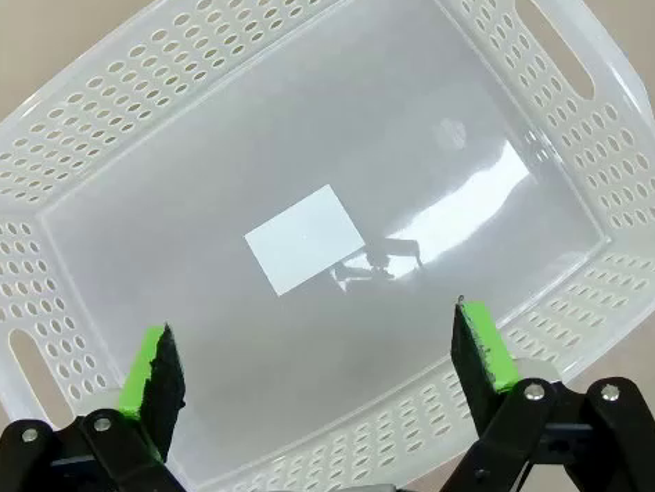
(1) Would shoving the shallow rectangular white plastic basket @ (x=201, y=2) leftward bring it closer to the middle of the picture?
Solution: No
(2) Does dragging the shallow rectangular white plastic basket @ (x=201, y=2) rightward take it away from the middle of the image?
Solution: No
